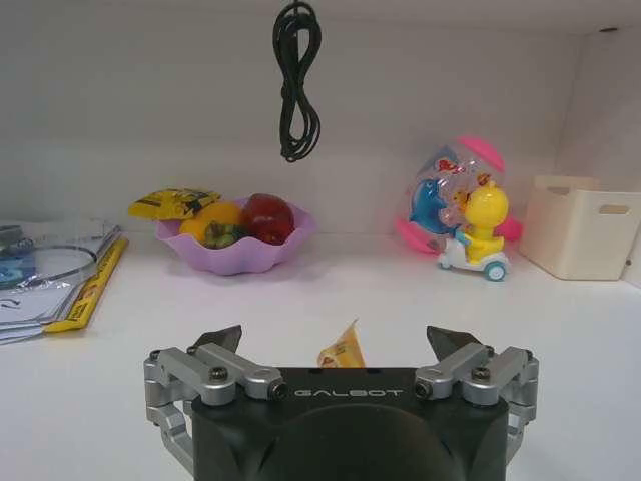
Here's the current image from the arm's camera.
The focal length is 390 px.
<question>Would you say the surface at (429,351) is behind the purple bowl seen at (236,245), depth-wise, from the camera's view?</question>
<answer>no</answer>
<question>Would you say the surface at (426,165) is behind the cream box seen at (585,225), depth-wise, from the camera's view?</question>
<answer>yes</answer>
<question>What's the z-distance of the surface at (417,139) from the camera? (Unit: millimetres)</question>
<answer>about 627 mm</answer>
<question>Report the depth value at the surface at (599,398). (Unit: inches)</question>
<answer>about 12 in</answer>
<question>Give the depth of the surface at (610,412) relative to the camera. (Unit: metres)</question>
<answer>about 0.29 m</answer>
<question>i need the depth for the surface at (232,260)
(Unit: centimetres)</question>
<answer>about 46 cm</answer>
